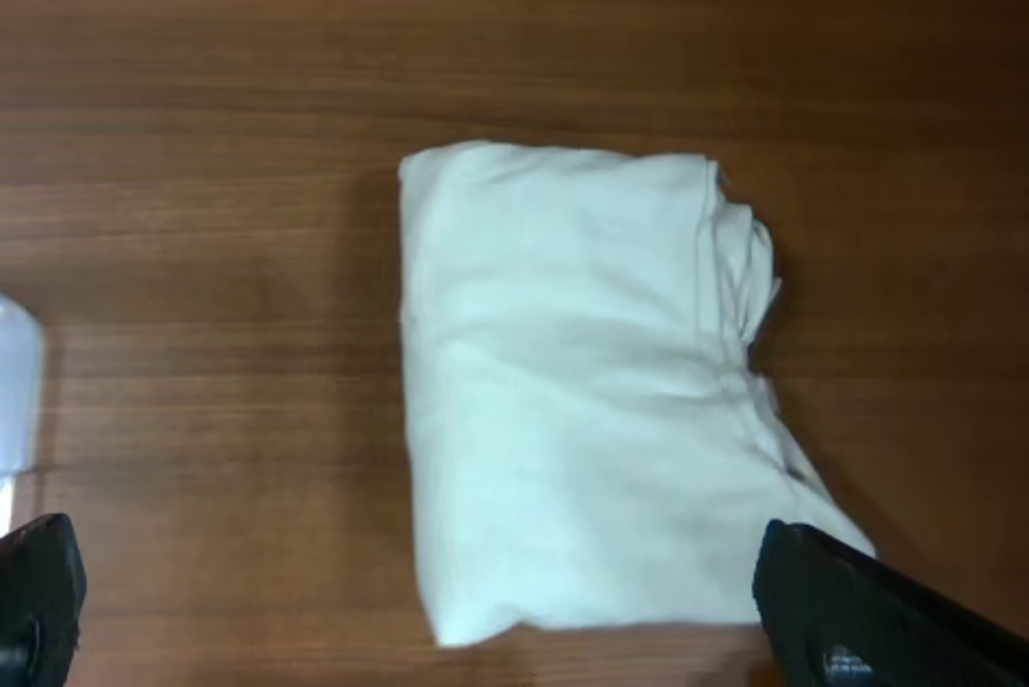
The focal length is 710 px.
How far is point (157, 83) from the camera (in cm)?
34.6
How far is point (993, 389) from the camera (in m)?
0.33
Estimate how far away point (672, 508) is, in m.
0.24
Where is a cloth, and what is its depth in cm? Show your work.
Position in the image: (611, 467)
Endpoints: (611, 156), (648, 620)
Size in pixels = √((648 - 611)² + (620 - 156)²) = 465 px
Real size ≈ 16.9 cm
Distance = focal length · real size / size in pixels = 710 · 16.9 / 465 = 25.8 cm
